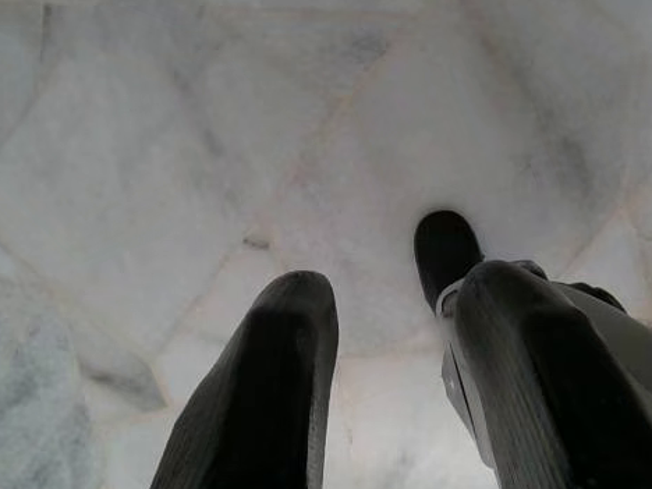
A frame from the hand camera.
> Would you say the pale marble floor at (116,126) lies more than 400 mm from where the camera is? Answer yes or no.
Yes
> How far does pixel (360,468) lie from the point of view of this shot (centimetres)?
Close to 66 cm.
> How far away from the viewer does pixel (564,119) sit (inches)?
Estimated at 24 in.
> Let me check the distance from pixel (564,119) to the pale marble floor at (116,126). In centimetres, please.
They're about 52 cm apart.
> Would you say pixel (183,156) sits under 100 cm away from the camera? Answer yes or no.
Yes
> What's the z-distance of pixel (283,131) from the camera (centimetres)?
Maybe 66 cm.
